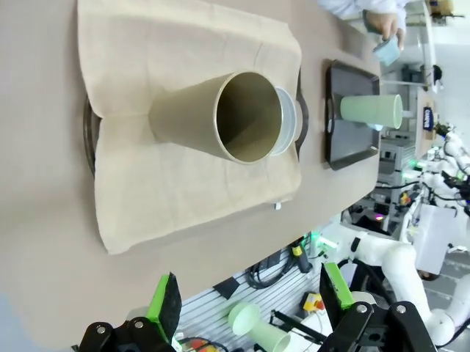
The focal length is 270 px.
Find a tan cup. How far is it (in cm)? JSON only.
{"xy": [225, 116], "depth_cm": 31.5}
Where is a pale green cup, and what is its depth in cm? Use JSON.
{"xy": [382, 110], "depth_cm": 56.7}
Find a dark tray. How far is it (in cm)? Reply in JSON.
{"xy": [351, 141], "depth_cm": 75.0}
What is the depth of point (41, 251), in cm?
26.2
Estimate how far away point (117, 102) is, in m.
0.295
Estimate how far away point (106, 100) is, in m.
0.283
